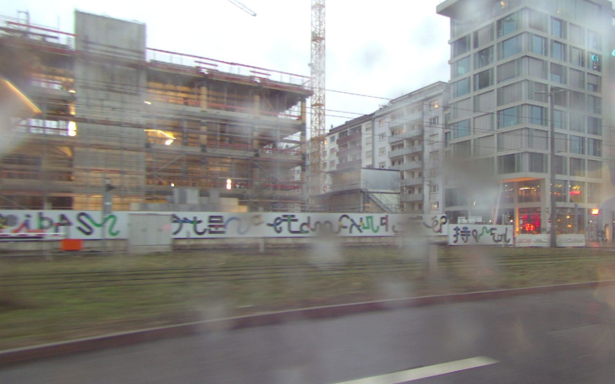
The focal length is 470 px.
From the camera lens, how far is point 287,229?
40.2 metres

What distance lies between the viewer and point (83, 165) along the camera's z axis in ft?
136

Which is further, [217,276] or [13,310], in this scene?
[217,276]

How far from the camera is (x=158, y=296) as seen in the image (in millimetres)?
9652

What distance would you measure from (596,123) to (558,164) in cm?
1130

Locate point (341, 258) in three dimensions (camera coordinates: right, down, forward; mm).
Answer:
(1579, 2967, 21366)

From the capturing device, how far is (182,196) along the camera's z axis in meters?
38.3

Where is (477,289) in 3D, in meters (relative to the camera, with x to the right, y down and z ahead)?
(3.40, 1.87, 9.02)

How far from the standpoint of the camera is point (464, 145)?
69898 millimetres

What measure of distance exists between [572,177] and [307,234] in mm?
45573

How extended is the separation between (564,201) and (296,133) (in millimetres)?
41310

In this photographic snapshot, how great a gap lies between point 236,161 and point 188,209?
13.9 metres

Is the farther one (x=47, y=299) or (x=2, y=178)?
(x=2, y=178)

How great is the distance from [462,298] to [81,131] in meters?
40.3

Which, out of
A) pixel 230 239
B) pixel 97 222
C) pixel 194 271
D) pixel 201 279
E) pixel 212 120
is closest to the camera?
pixel 201 279

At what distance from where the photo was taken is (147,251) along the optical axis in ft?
81.8

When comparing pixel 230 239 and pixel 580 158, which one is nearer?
pixel 230 239

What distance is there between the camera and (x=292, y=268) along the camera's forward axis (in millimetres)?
16194

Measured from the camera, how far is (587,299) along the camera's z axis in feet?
27.9

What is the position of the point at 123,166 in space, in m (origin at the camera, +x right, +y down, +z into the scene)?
(-16.40, -2.14, 42.88)

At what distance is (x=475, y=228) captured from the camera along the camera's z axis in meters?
47.0

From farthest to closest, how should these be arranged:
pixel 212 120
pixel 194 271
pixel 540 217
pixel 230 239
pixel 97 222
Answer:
pixel 540 217 → pixel 212 120 → pixel 230 239 → pixel 97 222 → pixel 194 271

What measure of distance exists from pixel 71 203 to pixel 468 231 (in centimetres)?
3701
